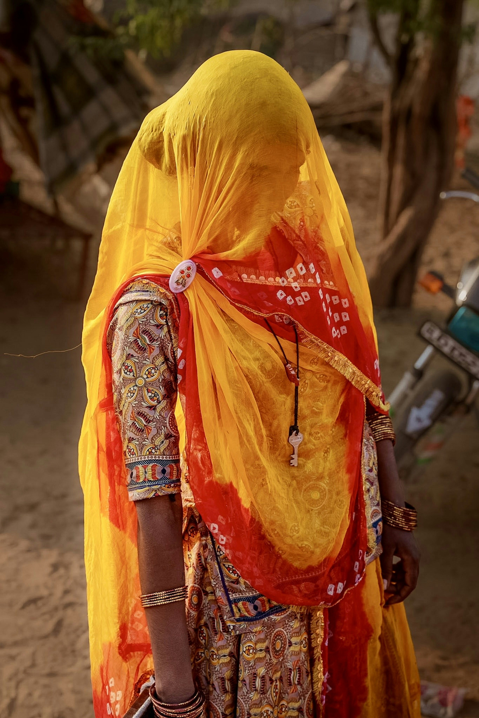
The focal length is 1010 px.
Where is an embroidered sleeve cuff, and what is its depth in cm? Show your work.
Location: (153, 477)
Edges: (128, 481), (180, 471)
Span in the image = √((180 - 128)² + (481 - 471)²) = 53 px
Physical span ≈ 6.0 cm
Depth = focal length · physical span / span in the image = 1010 · 6.0 / 53 = 114.3 cm
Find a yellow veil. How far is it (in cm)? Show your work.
Location: (235, 374)
Edges: (131, 680), (243, 51)
Span in the image = √((243 - 131)² + (680 - 51)²) = 639 px
Physical span ≈ 78.0 cm
Depth = focal length · physical span / span in the image = 1010 · 78.0 / 639 = 123.3 cm
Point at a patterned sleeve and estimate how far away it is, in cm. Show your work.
Location: (146, 387)
Edges: (141, 279), (150, 497)
Span in the image = √((150 - 141)² + (497 - 279)²) = 218 px
Physical span ≈ 24.7 cm
Depth = focal length · physical span / span in the image = 1010 · 24.7 / 218 = 114.4 cm
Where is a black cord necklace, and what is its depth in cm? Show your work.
Location: (294, 380)
Edges: (294, 324), (296, 464)
Span in the image = √((296 - 294)² + (464 - 324)²) = 140 px
Physical span ≈ 17.2 cm
Depth = focal length · physical span / span in the image = 1010 · 17.2 / 140 = 124.1 cm
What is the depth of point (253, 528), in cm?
121.5
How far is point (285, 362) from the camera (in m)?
1.237
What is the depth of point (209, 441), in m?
1.188
